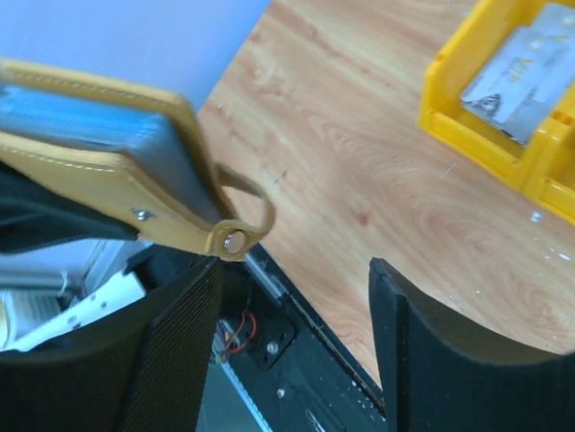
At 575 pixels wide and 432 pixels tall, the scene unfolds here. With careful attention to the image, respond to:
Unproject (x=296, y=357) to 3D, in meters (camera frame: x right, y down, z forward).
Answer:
(0.011, 0.163, 0.481)

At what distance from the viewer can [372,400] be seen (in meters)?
0.42

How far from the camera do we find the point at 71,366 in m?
0.06

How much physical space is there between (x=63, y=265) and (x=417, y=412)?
2.563ft

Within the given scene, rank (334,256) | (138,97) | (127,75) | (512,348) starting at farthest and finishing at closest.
(127,75), (334,256), (138,97), (512,348)

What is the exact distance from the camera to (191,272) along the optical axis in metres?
0.13

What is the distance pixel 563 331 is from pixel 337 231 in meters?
0.24

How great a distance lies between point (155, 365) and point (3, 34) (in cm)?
56.3

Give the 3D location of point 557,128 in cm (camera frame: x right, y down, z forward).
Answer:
(19.8, -6.4, 29.3)

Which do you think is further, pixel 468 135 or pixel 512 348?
pixel 468 135

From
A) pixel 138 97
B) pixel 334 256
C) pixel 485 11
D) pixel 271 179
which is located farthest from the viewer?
pixel 271 179

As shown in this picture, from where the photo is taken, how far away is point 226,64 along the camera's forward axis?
684 millimetres

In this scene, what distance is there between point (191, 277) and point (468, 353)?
81mm

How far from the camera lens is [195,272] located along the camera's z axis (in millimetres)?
126

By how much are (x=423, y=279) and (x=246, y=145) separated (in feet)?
1.02

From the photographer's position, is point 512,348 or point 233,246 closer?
point 512,348

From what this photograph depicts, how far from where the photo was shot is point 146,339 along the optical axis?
85 mm

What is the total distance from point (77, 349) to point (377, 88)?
1.534 feet

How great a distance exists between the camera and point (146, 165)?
122 mm

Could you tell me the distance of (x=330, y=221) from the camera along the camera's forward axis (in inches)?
19.25

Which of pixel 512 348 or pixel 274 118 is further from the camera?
pixel 274 118

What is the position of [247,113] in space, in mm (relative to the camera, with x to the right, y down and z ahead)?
(-56, -148, 604)

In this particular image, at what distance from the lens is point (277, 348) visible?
19.35 inches
